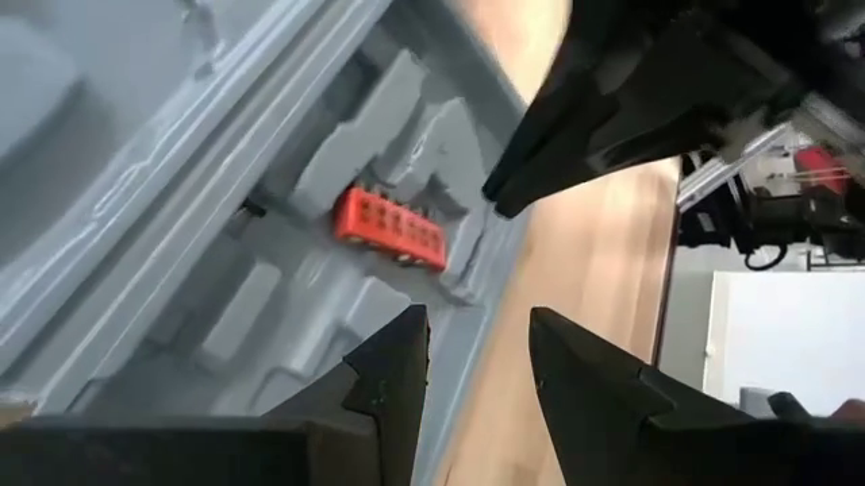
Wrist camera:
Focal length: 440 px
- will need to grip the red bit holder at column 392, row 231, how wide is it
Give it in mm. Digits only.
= 21
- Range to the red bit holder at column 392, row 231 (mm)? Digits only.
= 167
